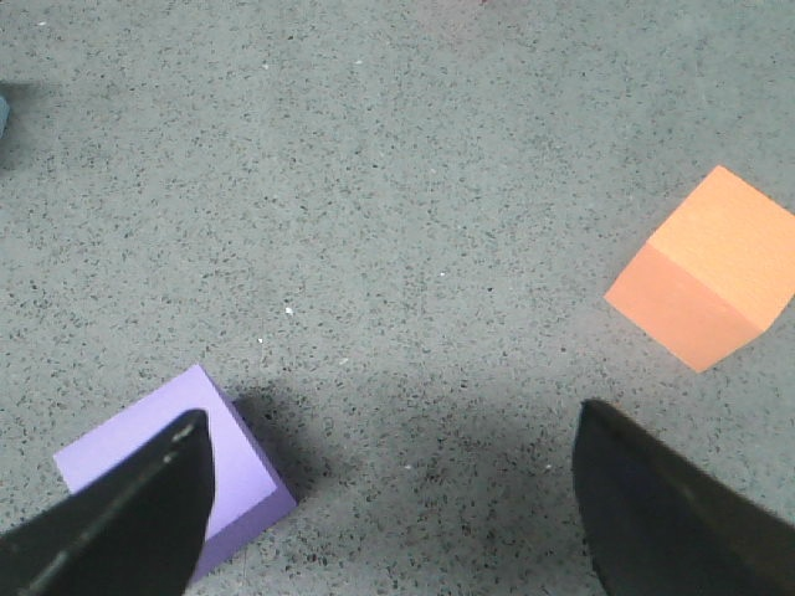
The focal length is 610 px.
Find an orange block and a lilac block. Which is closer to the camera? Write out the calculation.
Orange block: pixel (708, 284), depth ≈ 26.4 cm
Lilac block: pixel (252, 497), depth ≈ 22.3 cm
Compare the depths: 22.3 < 26.4
Closer to the camera: lilac block
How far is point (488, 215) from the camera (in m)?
0.35
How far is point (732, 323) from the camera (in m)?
0.27
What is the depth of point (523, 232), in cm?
34.3
